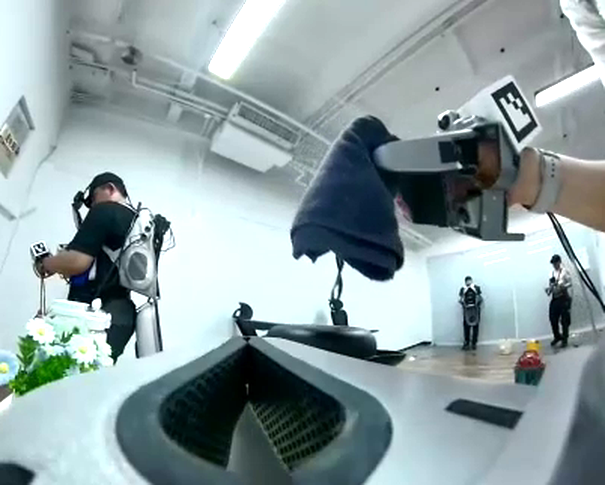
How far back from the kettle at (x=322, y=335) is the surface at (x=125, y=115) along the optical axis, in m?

Approximately 1.84 m.

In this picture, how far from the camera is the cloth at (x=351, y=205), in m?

Approximately 0.19 m.

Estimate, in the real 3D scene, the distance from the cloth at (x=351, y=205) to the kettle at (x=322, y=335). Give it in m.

Approximately 0.11 m.

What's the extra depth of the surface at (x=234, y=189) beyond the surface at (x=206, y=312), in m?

Approximately 0.60 m.

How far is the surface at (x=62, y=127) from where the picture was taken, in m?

Approximately 1.45 m.

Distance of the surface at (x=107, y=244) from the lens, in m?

Approximately 0.71 m.

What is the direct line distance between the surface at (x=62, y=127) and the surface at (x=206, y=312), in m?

Approximately 2.77 m.

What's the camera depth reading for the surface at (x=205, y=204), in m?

Approximately 2.60 m.

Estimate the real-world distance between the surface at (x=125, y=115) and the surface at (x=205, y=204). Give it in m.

Approximately 1.58 m.

